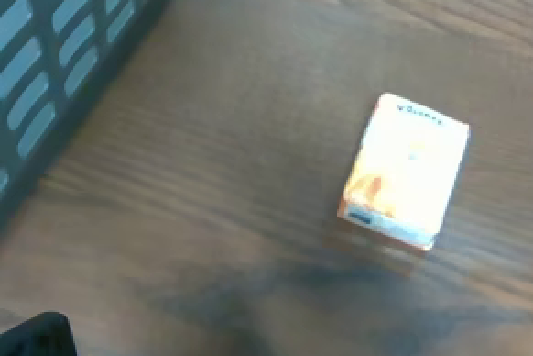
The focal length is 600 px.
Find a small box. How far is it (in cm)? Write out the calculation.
Location: (407, 166)
Endpoints: (383, 234), (427, 109)
Apparent span = √((427 − 383)² + (234 − 109)²) = 133 px
Physical span ≈ 7.3 cm
Distance = focal length × physical span ÷ apparent span = 600 × 7.3 ÷ 133 = 32.9 cm
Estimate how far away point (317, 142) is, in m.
0.337
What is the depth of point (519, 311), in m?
0.308
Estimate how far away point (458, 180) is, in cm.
34.1
